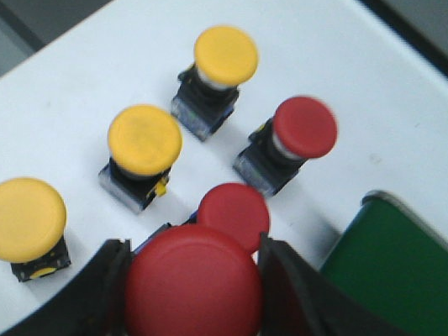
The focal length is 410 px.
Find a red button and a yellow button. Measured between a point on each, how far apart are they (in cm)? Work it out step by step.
Red button: pixel (194, 291), depth ≈ 10.9 cm
Yellow button: pixel (20, 218), depth ≈ 18.5 cm
Offset in the image plane ≈ 7.8 cm
Depth offset = 18.5 − 10.9 = 7.6 cm
Distance = √(offset in the image plane² + depth offset²) = √(7.8² + 7.6²) = 10.9 cm
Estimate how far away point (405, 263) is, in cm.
22.2
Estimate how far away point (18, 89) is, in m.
0.285
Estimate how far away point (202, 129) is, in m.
0.287
